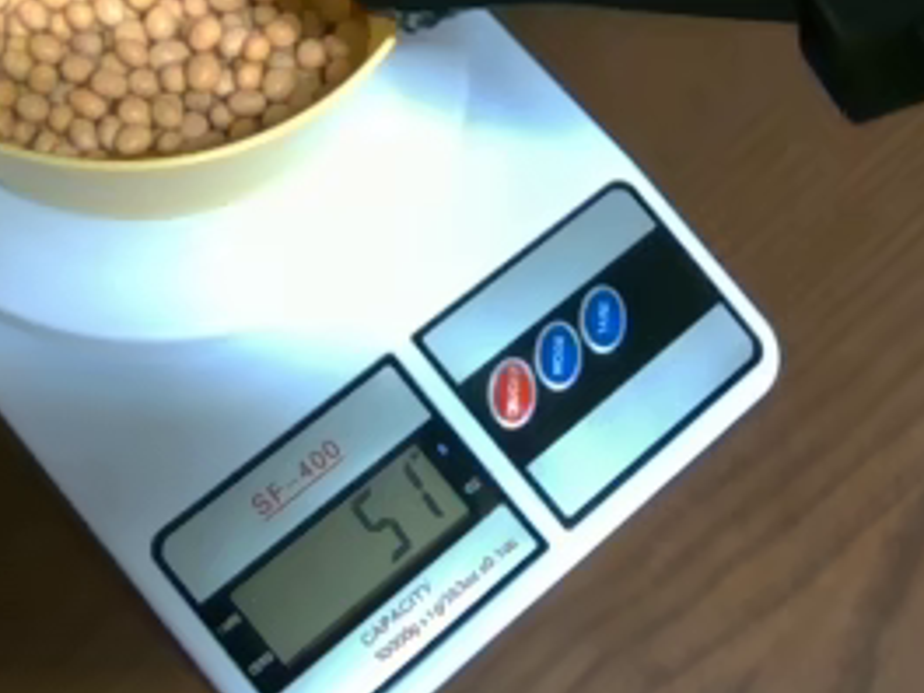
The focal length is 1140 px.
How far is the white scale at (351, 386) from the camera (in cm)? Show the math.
Physical size ≈ 15.0 cm
Edge pixels: (38, 457), (523, 55)
Size in the image = sqrt((523 - 38)^2 + (457 - 55)^2) = 630 px
Depth = focal length * physical size / size in the image = 1140 * 15.0 / 630 = 27.1 cm
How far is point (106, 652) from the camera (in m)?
0.248
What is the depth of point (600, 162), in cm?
27.6
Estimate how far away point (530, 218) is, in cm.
26.9
